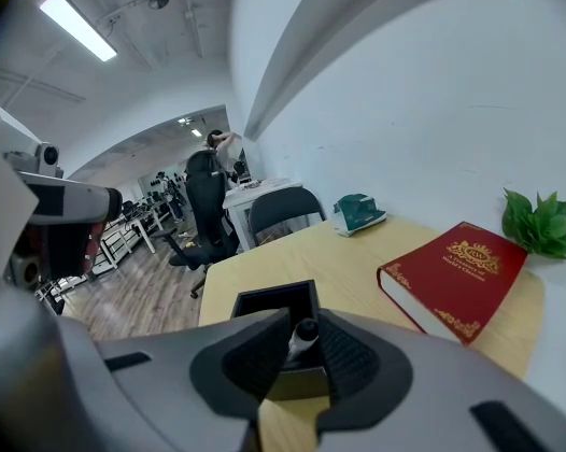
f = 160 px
If you stretched a string from point (192, 324) straight to point (203, 178), how long would it be?
[A] 2.37 m [B] 1.20 m
B
farther from camera: point (166, 296) or point (192, 324)?
[A] point (192, 324) [B] point (166, 296)
B
Point (319, 282) is how far from the camera?
[A] 0.32 m [B] 0.72 m [C] 0.48 m [D] 0.22 m
A
Quick check: how far is point (303, 180) from point (319, 282)?
[A] 1.00 m [B] 0.47 m [C] 2.12 m
A
Can you tell how far point (283, 106) is from the camera?
[A] 0.27 m [B] 1.07 m [C] 0.54 m [D] 0.13 m
B
How far away does point (204, 110) sit from the point where this was shot?
[A] 5.05 m [B] 2.57 m [C] 3.60 m [D] 7.08 m
B
